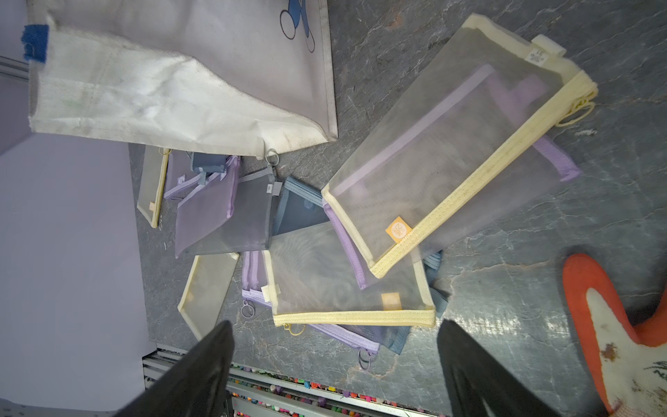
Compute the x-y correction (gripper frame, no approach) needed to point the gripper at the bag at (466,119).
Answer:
right by 11.8 cm and up by 5.6 cm
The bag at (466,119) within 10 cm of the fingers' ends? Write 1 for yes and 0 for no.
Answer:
0
